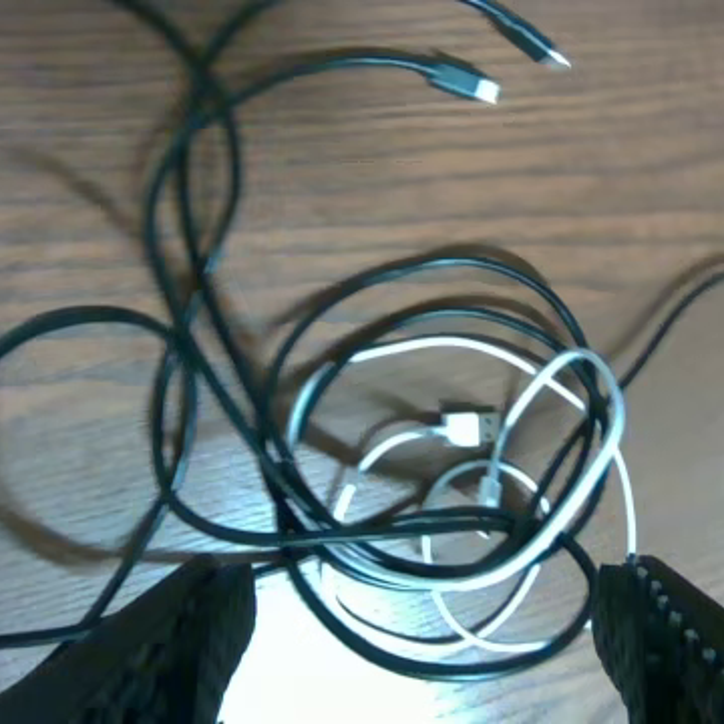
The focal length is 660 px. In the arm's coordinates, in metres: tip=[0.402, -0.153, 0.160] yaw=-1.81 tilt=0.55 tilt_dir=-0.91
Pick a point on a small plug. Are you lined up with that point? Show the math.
Small plug: at (455, 79)
Spot straight below the gripper: (270, 437)
Offset right in the image ~ 0.071 m
Offset up in the image ~ 0.142 m
Image right, in the arm's axes = (cos(yaw), sin(yaw)) = (cos(-1.81), sin(-1.81)) = (-0.237, -0.972)
Image up, in the arm's axes = (-sin(yaw), cos(yaw)) = (0.972, -0.237)
Move = offset right * image right + offset up * image up = 0.071 * (-0.237, -0.972) + 0.142 * (0.972, -0.237) = (0.121, -0.103) m
Target = tip + move = (0.402, -0.153) + (0.121, -0.103) = (0.523, -0.256) m
Distance to move = sqrt(0.121**2 + (-0.103)**2) = 0.159 m
Lined up (within 0.02 m)? 0.159 >= 0.02, so no
